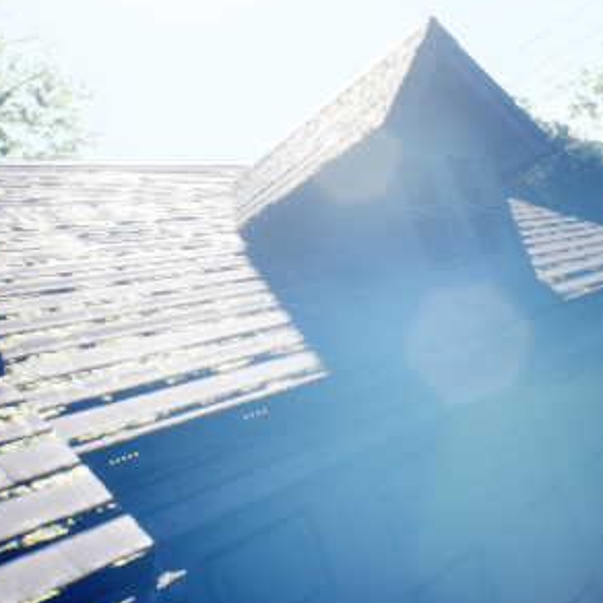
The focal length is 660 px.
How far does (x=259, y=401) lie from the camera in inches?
180

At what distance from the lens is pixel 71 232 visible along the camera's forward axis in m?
7.31

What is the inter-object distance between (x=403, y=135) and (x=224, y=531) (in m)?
3.89

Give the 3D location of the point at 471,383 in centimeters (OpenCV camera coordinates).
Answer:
(165, 76, 622)

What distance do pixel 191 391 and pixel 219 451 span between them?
1.44ft

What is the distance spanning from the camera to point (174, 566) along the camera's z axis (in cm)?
423

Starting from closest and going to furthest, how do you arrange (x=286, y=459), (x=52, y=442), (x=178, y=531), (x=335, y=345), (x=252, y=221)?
(x=52, y=442), (x=178, y=531), (x=286, y=459), (x=335, y=345), (x=252, y=221)

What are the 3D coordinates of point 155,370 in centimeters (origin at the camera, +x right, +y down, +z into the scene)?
(-94, 44, 473)

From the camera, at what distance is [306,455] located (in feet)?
16.2

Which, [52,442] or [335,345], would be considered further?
[335,345]

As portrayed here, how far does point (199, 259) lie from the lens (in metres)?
6.99

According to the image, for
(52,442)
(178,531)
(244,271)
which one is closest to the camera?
(52,442)

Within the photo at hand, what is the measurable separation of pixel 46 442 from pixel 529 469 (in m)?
4.62

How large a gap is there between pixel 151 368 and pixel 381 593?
7.58 ft

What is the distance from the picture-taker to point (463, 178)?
8.03m

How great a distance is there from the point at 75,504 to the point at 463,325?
3.98m

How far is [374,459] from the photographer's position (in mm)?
5332

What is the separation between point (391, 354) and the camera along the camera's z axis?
5.36 meters

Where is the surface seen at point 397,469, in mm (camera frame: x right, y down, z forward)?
(811, 1339, 5431)

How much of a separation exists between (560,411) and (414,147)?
3343 mm

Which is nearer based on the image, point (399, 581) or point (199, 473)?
point (199, 473)

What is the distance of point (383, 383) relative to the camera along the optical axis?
5002 millimetres

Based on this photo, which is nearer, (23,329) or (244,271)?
(23,329)
